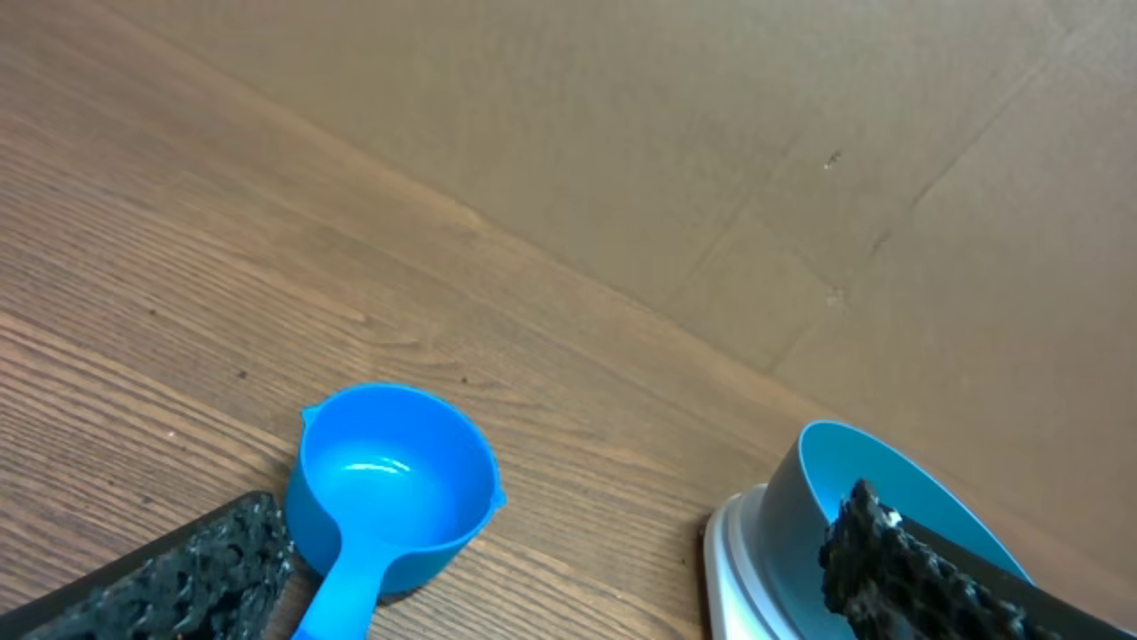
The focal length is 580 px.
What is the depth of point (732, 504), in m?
0.379
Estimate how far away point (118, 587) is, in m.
0.063
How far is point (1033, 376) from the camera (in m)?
0.649
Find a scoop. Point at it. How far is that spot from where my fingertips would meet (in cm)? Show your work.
Where the fingertips would meet: pixel (564, 525), depth ≈ 9.5 cm
Scoop: pixel (393, 480), depth ≈ 27.3 cm
Forward = object depth - fingertip depth = 27.3 - 9.5 = 17.8 cm
Right of the fingertips ≈ -8.3 cm
Down from the fingertips ≈ 4.2 cm
Distance = √(forward² + right² + down²) = √(17.8² + (-8.3)² + 4.2²) = 20.1 cm
